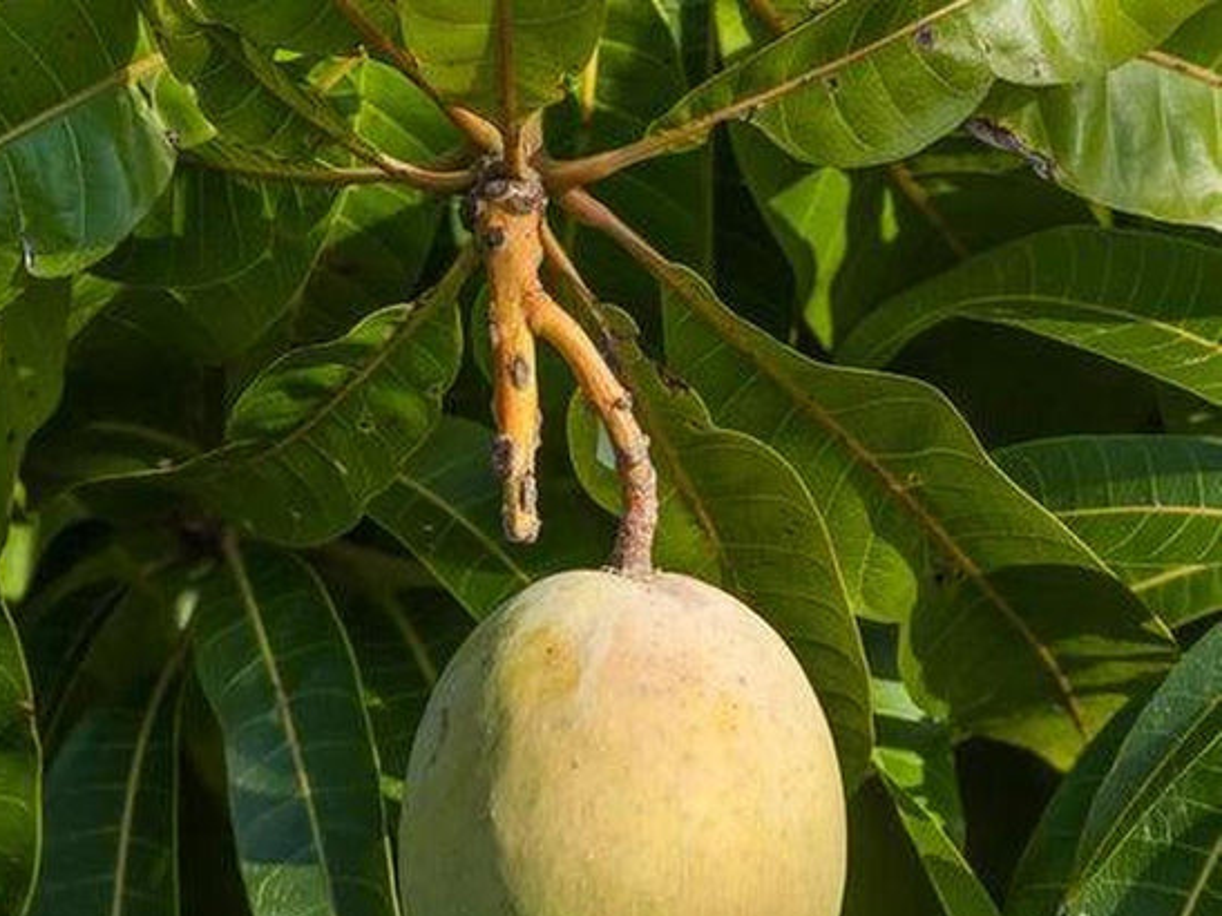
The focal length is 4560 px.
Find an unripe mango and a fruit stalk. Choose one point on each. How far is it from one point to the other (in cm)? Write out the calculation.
Unripe mango: at (619, 863), depth: about 78.4 cm
Fruit stalk: at (514, 369), depth: about 83.5 cm
Offset across the image: about 9.1 cm
Depth offset = 83.5 - 78.4 = 5.1 cm
Straight-line distance = sqrt(offset across the image^2 + depth offset^2) = sqrt(9.1^2 + 5.1^2) = 10.4 cm
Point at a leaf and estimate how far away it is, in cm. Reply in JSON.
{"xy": [316, 843], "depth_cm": 96.9}
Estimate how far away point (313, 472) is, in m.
0.959
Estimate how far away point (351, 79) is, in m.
0.952
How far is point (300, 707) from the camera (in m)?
1.001
